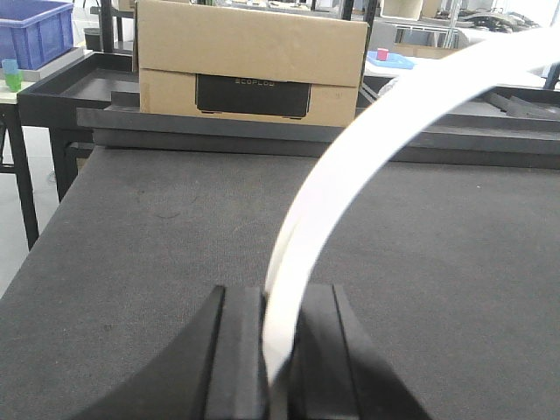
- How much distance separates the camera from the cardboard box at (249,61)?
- 86.9 cm.
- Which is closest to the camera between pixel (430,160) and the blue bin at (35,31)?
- Pixel (430,160).
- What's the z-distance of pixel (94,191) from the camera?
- 74.2 cm.
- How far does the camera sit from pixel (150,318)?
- 49.7 cm.
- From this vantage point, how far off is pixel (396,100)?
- 8.8 cm.
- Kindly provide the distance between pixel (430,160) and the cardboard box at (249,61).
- 47.0 cm.
